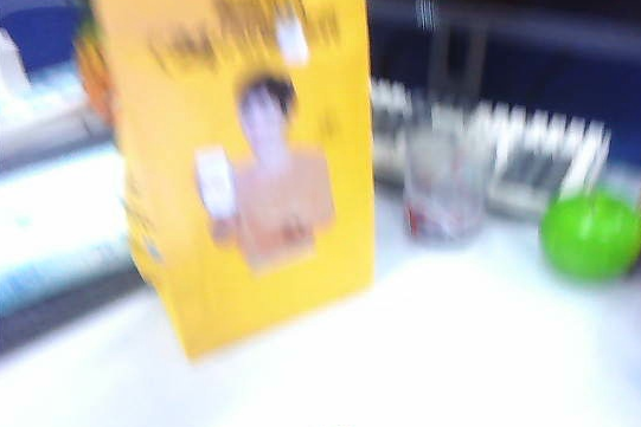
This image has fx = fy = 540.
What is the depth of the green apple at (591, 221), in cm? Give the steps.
True size ≈ 7.5 cm
Edges: (584, 190), (604, 280)
Apparent size = √((604 - 584)² + (280 - 190)²) = 92 px
Depth = focal length · true size / apparent size = 540 · 7.5 / 92 = 44.0 cm
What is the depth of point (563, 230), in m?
0.430
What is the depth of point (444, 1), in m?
0.491
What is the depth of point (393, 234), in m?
0.511
